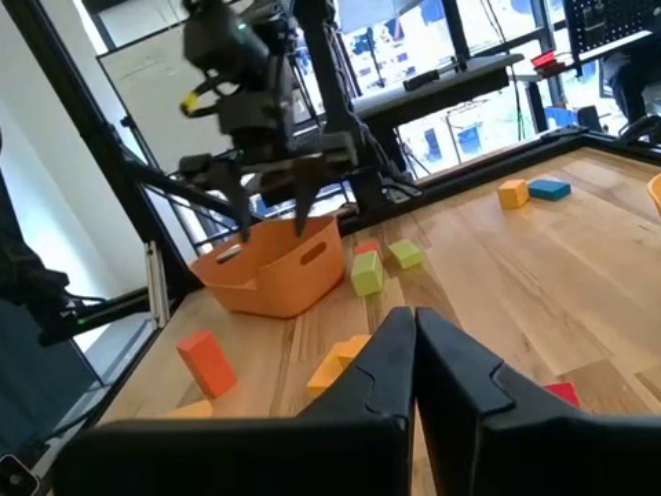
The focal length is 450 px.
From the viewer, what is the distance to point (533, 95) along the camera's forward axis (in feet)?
8.36

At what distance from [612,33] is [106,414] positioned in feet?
8.17

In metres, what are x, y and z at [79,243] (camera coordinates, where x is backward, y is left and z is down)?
(-3.204, 1.681, -0.032)

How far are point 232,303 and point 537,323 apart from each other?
0.41m

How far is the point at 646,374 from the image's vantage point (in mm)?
274

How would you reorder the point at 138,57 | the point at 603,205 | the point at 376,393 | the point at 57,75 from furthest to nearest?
1. the point at 138,57
2. the point at 57,75
3. the point at 603,205
4. the point at 376,393

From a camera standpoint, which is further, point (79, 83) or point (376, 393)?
point (79, 83)

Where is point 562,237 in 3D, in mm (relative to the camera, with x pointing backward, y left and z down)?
(-474, -258, -11)

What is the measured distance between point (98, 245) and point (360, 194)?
10.017 ft

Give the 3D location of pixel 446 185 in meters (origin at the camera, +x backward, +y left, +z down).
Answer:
(-0.746, -0.199, -0.106)

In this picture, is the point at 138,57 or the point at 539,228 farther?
the point at 138,57

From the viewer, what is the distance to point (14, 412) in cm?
214.5

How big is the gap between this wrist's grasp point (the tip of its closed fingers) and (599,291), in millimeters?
336

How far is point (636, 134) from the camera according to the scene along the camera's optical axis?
1.932 feet

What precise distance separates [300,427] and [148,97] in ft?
11.64

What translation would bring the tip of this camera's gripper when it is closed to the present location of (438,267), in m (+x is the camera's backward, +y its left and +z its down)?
(-0.418, -0.108, 0.005)

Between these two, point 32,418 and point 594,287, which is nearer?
point 594,287

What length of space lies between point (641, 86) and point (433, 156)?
4.496 ft

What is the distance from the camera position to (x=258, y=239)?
0.72m

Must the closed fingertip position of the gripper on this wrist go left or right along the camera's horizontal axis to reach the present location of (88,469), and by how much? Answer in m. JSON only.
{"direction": "left", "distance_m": 0.042}

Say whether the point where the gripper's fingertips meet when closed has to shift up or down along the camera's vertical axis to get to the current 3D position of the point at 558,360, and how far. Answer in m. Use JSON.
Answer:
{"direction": "down", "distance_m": 0.065}

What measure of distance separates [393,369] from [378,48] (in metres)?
3.31

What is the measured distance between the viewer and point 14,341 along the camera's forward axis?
7.389 feet

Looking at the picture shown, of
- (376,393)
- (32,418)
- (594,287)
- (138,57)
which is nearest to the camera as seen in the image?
(376,393)

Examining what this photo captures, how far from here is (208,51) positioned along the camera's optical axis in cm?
42.7

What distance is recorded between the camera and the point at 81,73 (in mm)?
719

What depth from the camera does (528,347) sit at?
0.34 meters
